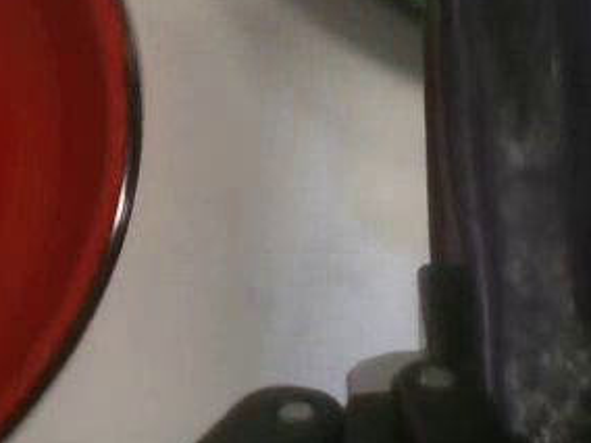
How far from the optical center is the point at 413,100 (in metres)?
0.36

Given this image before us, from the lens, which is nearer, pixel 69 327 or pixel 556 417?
pixel 556 417

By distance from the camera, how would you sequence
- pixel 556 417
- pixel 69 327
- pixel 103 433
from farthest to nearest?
pixel 103 433
pixel 69 327
pixel 556 417

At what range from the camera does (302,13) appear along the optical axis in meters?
0.37

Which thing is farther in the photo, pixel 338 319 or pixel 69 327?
pixel 338 319

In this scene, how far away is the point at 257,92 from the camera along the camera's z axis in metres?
0.36

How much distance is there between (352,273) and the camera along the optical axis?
0.35 metres

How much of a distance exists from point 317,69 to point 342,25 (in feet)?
0.05

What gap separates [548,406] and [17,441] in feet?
0.69

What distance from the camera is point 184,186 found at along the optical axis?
36.0 centimetres

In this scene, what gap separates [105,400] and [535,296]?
197 mm

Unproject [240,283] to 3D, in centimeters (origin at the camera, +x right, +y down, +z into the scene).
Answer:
(-1.5, 1.7, 35.4)

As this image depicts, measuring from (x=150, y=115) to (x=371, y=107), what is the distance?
6.4 cm

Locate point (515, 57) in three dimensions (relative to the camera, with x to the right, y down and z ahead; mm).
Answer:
(32, -24, 184)

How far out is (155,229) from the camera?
0.36 m

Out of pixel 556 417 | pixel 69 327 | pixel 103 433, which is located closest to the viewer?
pixel 556 417

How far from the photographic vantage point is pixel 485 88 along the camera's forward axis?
0.18 meters

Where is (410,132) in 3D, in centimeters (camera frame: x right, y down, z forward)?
(3.3, -2.6, 36.2)

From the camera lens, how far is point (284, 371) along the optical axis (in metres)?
0.35

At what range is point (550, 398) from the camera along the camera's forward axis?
170 millimetres

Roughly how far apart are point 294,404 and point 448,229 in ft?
0.17

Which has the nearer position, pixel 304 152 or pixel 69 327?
pixel 69 327
